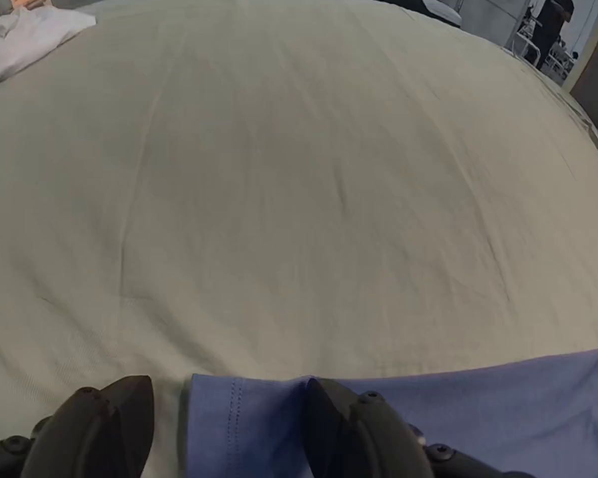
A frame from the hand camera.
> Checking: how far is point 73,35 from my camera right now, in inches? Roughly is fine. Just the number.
10
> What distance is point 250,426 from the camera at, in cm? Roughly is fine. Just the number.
9
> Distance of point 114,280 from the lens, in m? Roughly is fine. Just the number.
0.10
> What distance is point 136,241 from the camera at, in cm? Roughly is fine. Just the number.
11
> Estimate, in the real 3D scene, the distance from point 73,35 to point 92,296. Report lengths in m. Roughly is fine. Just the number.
0.41
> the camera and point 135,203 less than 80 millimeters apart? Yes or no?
no
